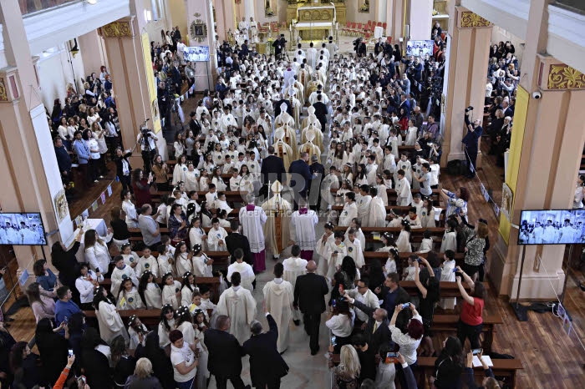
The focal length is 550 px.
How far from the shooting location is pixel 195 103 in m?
21.2

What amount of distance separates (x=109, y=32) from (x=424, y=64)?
38.2 feet

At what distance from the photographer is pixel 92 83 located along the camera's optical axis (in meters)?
20.0

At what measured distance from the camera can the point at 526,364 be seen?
7.81 meters

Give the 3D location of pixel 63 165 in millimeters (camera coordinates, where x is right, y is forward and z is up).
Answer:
(-5258, 12672, 663)

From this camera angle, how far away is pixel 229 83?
20156mm

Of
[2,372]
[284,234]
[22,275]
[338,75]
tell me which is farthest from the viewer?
[338,75]

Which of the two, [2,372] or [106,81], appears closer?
[2,372]

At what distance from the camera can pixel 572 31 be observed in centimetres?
690

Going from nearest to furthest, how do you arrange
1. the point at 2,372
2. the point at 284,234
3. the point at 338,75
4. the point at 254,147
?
the point at 2,372 → the point at 284,234 → the point at 254,147 → the point at 338,75

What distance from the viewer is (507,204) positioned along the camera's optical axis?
915 centimetres

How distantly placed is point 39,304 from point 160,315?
6.39 ft

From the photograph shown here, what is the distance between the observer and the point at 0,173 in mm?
9141

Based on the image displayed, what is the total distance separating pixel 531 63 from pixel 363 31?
987 inches

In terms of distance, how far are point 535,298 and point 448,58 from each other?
6.67 m

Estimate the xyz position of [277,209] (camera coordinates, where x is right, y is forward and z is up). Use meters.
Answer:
(-0.29, 10.27, -0.29)

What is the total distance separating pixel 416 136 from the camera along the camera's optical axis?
14.2m

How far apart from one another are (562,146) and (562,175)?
48 centimetres

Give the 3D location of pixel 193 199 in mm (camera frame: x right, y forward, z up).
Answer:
(-1833, 10195, -85)

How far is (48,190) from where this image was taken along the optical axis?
9422mm

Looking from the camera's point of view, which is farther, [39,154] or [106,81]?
[106,81]

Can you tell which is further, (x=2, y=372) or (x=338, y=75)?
(x=338, y=75)

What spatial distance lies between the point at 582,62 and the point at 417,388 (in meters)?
4.42
